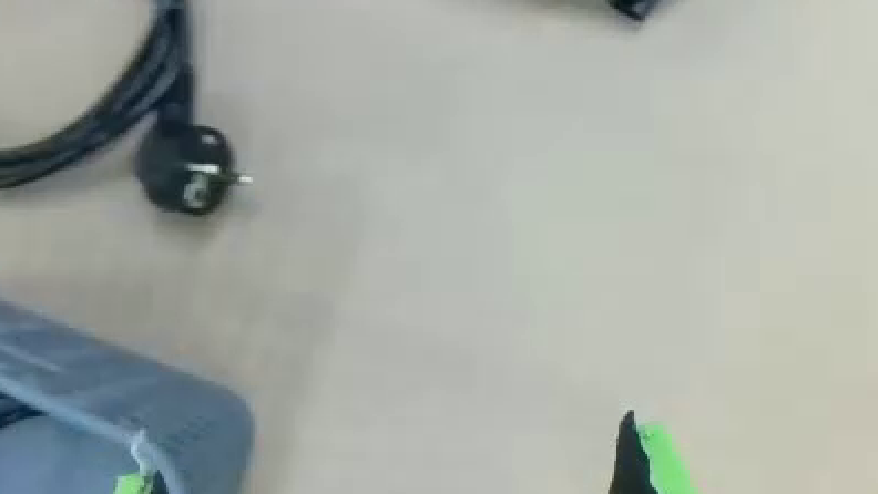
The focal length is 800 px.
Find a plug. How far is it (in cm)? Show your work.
Position in the image: (187, 173)
Edges: (148, 197), (223, 135)
Apparent span = sqrt((223 - 148)**2 + (197 - 135)**2) = 97 px
Actual span ~ 4.0 cm
Distance = focal length * actual span / apparent span = 800 * 4.0 / 97 = 33.0 cm
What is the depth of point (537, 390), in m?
0.341
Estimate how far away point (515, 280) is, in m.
0.340
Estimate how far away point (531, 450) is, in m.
0.341
